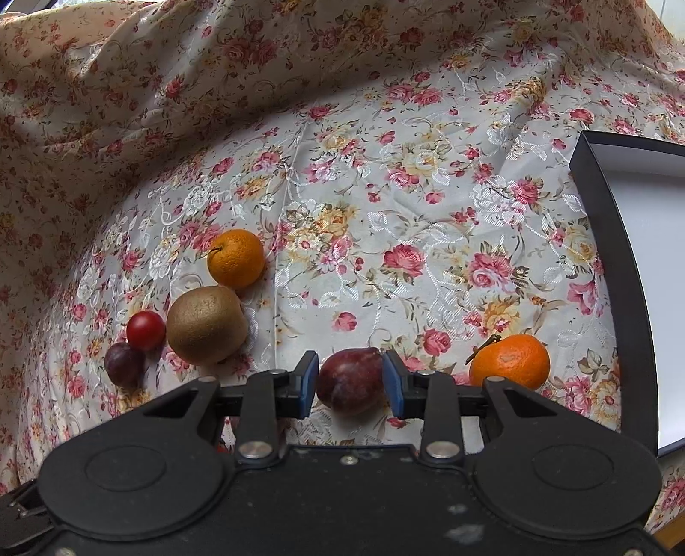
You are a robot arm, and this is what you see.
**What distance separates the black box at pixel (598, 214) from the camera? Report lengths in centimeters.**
15.7 cm, roughly.

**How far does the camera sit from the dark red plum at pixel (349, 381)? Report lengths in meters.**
Roughly 0.153 m from the viewpoint.

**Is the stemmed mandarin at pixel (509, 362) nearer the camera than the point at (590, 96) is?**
Yes.

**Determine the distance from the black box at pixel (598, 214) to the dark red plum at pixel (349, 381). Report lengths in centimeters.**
Roughly 18.5 cm in a straight line.

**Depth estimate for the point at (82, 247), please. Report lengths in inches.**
Around 12.9 in.

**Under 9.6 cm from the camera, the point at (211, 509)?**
Yes.

